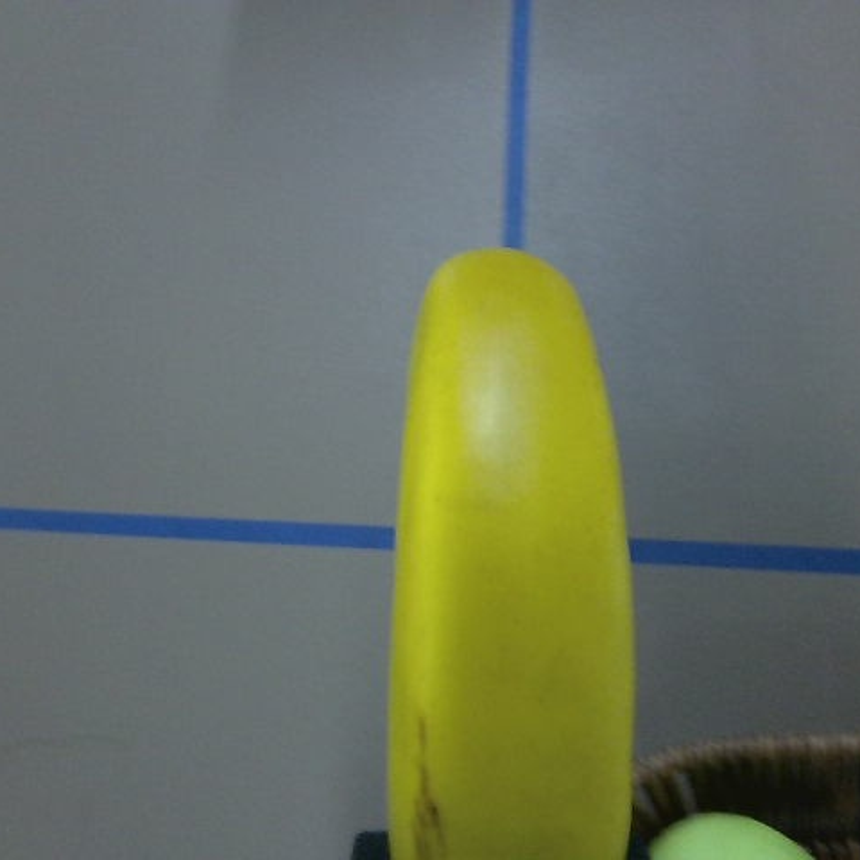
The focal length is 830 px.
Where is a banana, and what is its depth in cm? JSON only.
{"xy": [509, 676], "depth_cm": 12.9}
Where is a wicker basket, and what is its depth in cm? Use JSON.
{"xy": [848, 796], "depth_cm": 27.5}
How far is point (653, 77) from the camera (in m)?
0.415
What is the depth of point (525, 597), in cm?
12.7
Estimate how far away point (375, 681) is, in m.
0.340
